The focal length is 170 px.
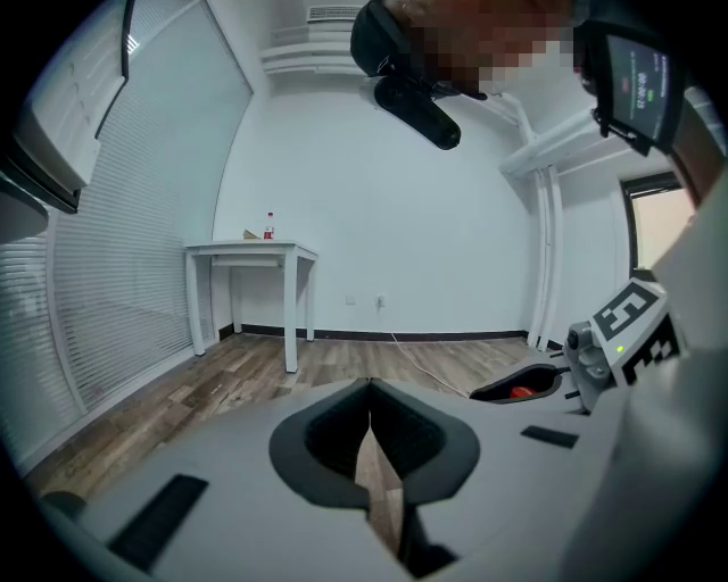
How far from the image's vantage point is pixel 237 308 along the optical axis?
1368 mm

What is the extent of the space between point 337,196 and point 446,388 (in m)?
1.639

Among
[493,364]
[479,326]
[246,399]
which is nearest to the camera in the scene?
[246,399]

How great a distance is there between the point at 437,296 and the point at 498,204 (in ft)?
4.287

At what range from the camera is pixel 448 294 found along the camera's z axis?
5.142 feet

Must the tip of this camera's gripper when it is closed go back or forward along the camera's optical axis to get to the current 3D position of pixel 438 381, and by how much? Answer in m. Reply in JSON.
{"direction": "forward", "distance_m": 0.815}

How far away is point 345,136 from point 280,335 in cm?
198.5

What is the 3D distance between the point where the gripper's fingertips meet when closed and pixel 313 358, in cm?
116.7

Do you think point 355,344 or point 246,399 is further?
point 355,344

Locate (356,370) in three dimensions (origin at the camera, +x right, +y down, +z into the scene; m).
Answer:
(-0.072, 0.509, 1.027)

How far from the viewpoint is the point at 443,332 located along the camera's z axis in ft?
5.254

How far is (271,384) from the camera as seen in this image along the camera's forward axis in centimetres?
77.1

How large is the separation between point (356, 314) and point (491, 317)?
148.2 cm

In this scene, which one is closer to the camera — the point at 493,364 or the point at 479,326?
the point at 493,364

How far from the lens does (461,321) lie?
1610mm

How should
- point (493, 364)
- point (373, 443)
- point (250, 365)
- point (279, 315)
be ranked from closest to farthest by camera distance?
point (373, 443)
point (250, 365)
point (493, 364)
point (279, 315)

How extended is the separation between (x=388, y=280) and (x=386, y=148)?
4.191ft

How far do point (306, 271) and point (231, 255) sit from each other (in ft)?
2.056

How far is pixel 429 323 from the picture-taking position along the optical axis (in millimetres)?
1577

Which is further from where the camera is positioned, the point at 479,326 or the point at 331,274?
the point at 479,326

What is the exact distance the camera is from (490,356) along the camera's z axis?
1236 millimetres

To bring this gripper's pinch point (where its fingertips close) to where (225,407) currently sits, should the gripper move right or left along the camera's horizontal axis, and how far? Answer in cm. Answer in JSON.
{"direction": "left", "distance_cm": 63.3}

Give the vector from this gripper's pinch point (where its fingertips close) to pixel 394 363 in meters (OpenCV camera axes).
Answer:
(0.177, 0.463, 1.034)

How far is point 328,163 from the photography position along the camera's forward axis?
1.322 meters

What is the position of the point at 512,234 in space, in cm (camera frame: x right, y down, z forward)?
(166.5, -64.0, 157.8)

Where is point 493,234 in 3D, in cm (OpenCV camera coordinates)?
(134.1, -59.5, 155.1)

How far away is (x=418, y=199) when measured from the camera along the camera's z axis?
1.440 m
